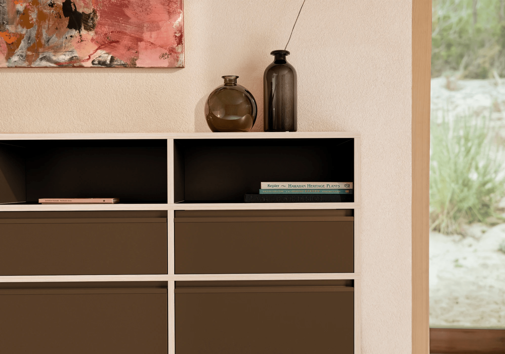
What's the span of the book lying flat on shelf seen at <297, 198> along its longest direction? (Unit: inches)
Roughly 11.3 inches at its longest.
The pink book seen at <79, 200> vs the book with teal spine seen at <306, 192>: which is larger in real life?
The book with teal spine is bigger in reality.
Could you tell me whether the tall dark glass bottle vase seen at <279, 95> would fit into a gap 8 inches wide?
yes
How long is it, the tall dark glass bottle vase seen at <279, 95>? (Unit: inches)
Estimated 9.0 inches.
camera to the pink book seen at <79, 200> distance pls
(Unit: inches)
It's roughly 36.3 inches from the lens.
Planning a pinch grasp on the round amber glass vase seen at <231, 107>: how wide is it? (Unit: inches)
Best guess: 5.7 inches.
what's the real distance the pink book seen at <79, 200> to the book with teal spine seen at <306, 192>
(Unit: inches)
Best guess: 23.5 inches.
